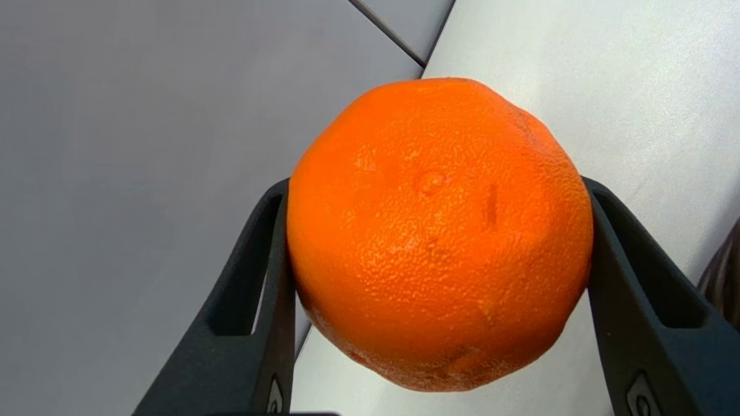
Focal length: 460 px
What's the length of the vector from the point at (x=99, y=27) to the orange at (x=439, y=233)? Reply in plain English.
Measured point to point, the point at (x=99, y=27) and the orange at (x=439, y=233) are 12 centimeters apart.
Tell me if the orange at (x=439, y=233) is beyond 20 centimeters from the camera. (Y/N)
N
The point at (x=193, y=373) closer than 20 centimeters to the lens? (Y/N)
Y
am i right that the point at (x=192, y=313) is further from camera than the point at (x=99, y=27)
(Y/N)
Y
